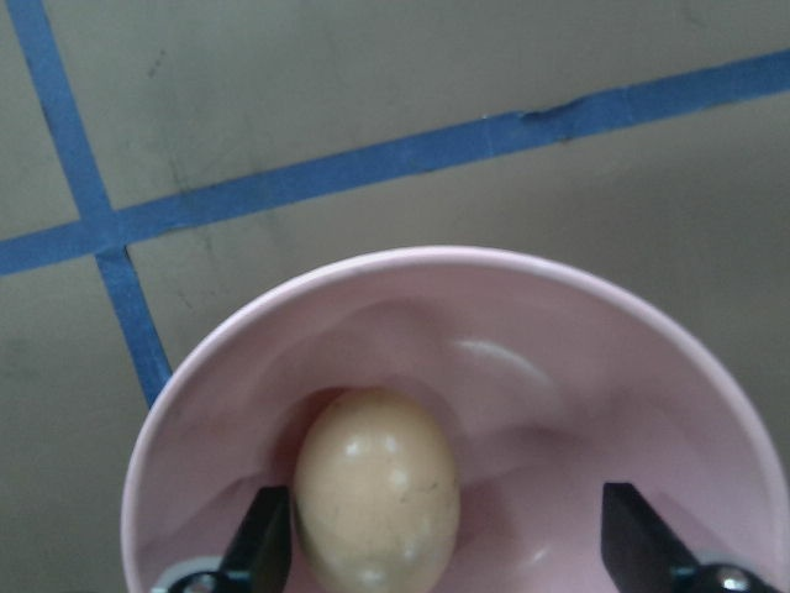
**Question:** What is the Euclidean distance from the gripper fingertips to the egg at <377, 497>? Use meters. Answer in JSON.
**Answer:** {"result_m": 0.031}

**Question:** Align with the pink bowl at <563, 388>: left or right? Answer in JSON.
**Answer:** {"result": "right"}

